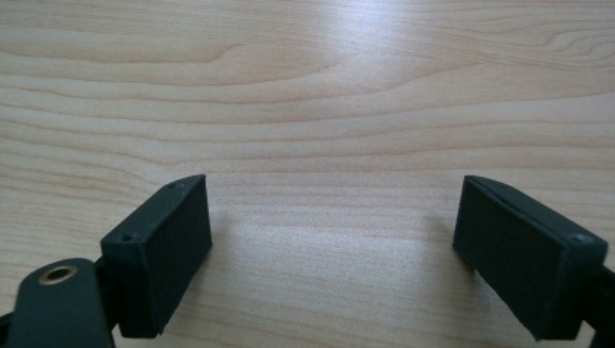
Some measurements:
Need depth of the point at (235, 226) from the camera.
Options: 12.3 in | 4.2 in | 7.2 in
4.2 in
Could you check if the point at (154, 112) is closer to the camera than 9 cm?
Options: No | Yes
No
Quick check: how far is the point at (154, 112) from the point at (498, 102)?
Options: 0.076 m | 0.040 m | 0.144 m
0.144 m
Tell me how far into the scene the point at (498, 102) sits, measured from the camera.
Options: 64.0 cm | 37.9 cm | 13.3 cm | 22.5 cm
13.3 cm
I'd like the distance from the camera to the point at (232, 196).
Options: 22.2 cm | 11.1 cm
11.1 cm
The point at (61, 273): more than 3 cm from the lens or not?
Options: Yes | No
Yes
